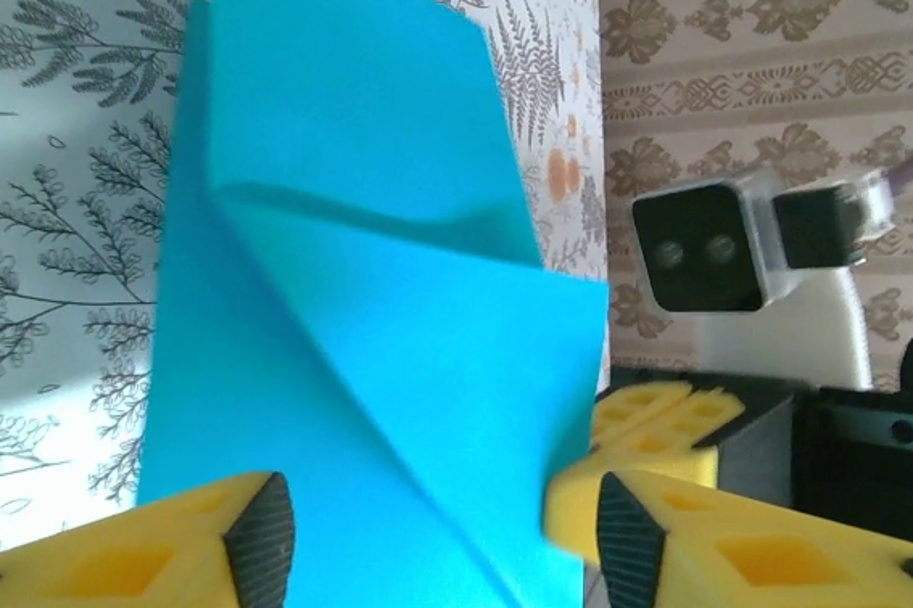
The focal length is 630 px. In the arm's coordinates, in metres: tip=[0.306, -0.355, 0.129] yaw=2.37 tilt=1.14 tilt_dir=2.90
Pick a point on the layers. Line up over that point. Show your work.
Layers: pixel (366, 333)
Going straight down, the gripper lands at: (27, 426)
Gap right in the picture ≈ 0.021 m
Gap up in the picture ≈ 0.022 m
Picture right, in the arm's axes = (cos(yaw), sin(yaw)) = (cos(2.37), sin(2.37)) = (-0.717, 0.697)
Picture up, in the arm's axes = (-sin(yaw), cos(yaw)) = (-0.697, -0.717)
Move = gap right * picture right + gap up * picture up = 0.021 * (-0.717, 0.697) + 0.022 * (-0.697, -0.717) = (-0.030, -0.001) m
New position = tip + move = (0.306, -0.355) + (-0.030, -0.001) = (0.276, -0.356) m
Distance to move = sqrt((-0.030)^2 + (-0.001)^2) = 0.030 m
Lined up before the move (within 0.02 m)? 0.030 >= 0.02, so no
